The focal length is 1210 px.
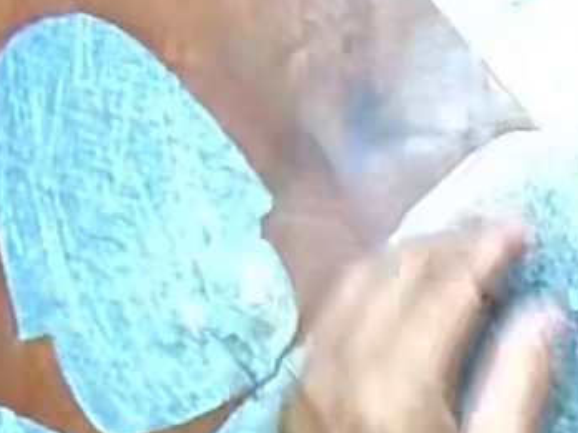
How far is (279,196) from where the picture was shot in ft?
1.487

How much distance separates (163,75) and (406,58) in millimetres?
92

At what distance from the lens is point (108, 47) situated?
1.549 feet

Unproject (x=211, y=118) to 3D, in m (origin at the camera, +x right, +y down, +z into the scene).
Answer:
(-0.028, -0.036, 0.462)

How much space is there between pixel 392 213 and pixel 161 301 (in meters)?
0.091

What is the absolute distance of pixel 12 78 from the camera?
47.9 cm

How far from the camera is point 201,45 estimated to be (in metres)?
0.466

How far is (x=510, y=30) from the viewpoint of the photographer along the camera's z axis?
16.97 inches

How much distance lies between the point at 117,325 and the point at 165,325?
0.058 feet

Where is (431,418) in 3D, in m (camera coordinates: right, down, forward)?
(0.040, 0.057, 0.341)

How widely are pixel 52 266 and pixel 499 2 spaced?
191 mm

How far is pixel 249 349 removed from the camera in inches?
17.78

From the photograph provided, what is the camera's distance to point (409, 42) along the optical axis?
17.38 inches

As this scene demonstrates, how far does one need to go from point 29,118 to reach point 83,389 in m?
0.102

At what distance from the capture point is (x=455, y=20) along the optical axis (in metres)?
0.437

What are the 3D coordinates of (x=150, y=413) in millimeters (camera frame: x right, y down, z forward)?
(-48, 71, 458)

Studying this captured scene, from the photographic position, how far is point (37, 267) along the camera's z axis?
47.3cm
